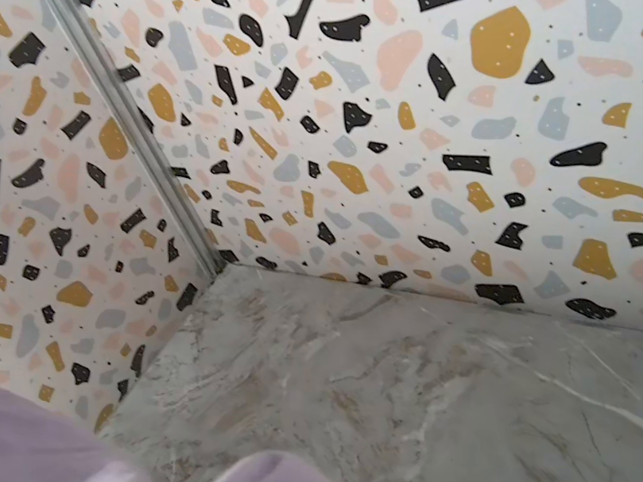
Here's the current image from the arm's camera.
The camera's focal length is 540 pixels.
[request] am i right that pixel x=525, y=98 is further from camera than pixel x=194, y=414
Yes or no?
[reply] No.
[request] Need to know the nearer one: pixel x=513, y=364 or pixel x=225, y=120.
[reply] pixel x=513, y=364
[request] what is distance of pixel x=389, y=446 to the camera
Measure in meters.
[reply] 0.645
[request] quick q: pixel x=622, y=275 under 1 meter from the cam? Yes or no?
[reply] Yes.
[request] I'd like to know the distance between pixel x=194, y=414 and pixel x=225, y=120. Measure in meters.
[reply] 0.413
